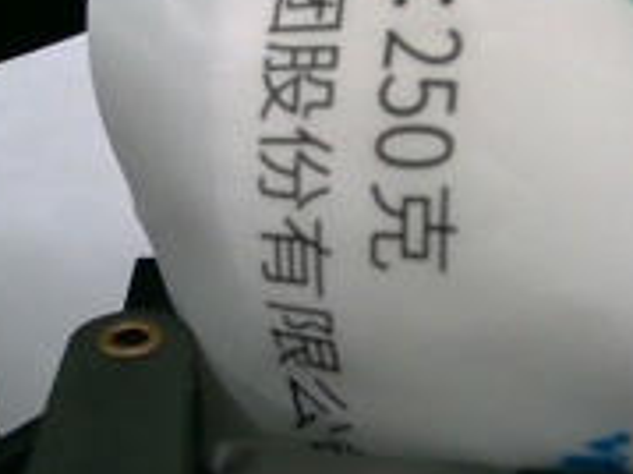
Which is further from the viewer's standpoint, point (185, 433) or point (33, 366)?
point (33, 366)

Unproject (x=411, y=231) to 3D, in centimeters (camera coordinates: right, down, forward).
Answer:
(0.8, -0.1, 6.4)

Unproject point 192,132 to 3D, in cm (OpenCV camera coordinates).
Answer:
(-1.1, -1.0, 6.9)

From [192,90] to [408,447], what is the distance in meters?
0.038

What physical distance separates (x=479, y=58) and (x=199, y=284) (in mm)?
34

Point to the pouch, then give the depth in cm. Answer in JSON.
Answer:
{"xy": [599, 104], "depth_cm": 5.9}

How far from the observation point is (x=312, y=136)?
0.065m

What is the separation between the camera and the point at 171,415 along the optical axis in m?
0.069

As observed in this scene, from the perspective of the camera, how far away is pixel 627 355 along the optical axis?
2.38 inches

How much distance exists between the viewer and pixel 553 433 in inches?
2.60

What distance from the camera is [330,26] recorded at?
0.210 ft

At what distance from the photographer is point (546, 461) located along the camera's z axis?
68mm

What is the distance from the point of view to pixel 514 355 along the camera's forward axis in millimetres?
64

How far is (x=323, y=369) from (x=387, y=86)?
2.6 cm

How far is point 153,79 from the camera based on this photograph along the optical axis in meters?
0.070

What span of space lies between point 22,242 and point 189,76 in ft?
0.835
